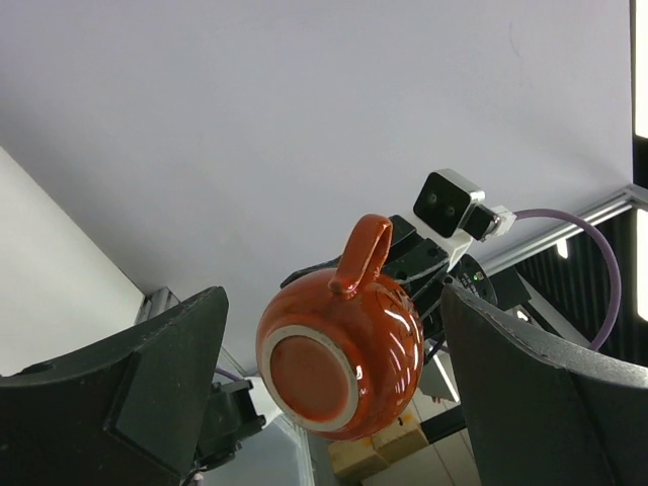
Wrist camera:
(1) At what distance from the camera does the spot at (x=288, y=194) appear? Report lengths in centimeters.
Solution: 69.1 cm
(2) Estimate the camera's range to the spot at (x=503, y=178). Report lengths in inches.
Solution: 29.7 in
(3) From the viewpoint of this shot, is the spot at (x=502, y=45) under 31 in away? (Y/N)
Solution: Y
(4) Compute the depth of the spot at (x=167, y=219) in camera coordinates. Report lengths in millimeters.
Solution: 671 mm
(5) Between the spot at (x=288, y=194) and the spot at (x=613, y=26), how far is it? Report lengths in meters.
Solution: 0.604 m
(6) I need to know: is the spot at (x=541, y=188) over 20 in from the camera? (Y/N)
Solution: Y
